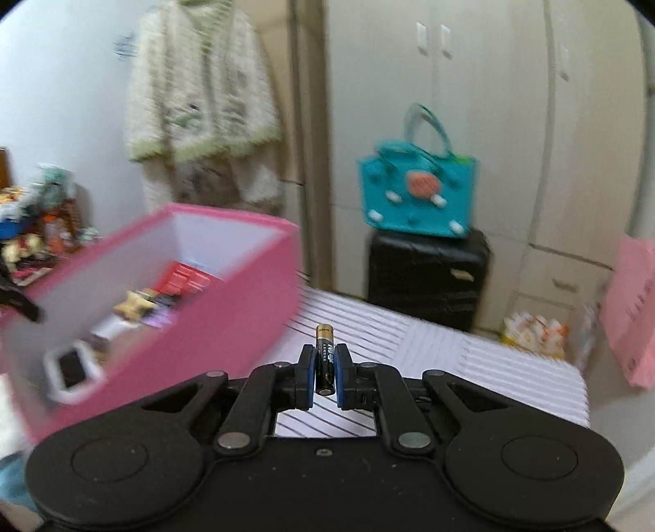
Does the box near (x=229, y=303) appear closer to the camera than the black suitcase near (x=426, y=278) in this picture? -> yes
Give the depth of point (x=510, y=153) relative to the camera. Use millimeters. -> 711 millimetres
How far is the teal bag near (x=418, y=197) from where the picture was taken? Use millimeters. -> 742 millimetres
Would point (x=257, y=195) be farther from the viewpoint than point (x=502, y=180)? -> yes
